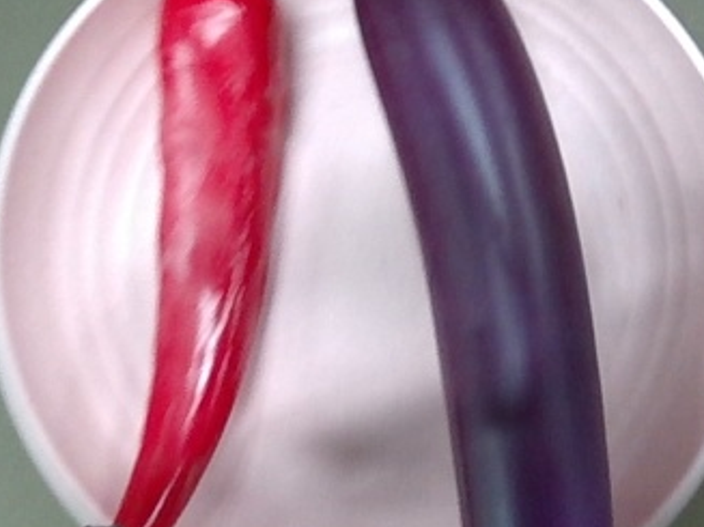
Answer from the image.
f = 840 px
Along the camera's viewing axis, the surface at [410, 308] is 23.5 centimetres out.
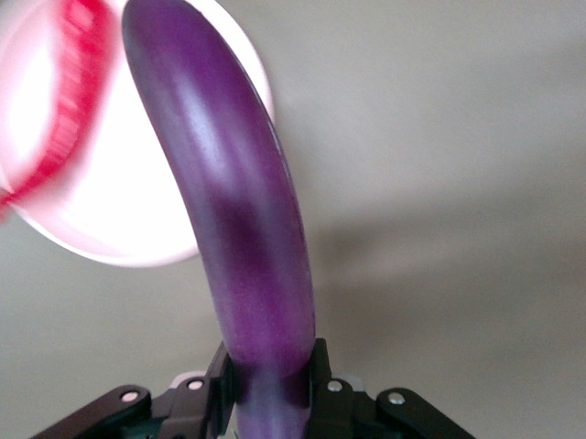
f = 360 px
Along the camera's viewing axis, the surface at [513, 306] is 26.7 centimetres out.
